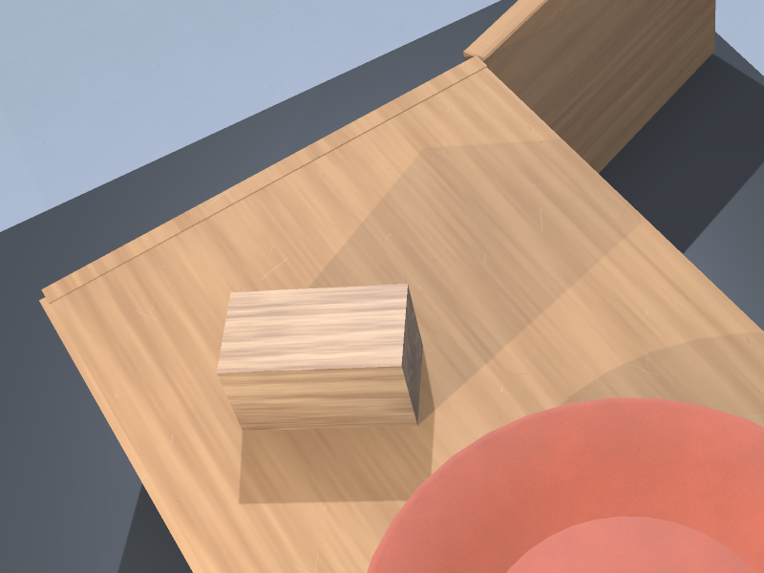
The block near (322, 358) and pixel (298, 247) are 111 millimeters apart.
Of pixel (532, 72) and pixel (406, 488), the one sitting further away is pixel (532, 72).
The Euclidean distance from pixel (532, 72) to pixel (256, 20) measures 1653 millimeters.
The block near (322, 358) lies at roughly 570 millimeters from the camera.
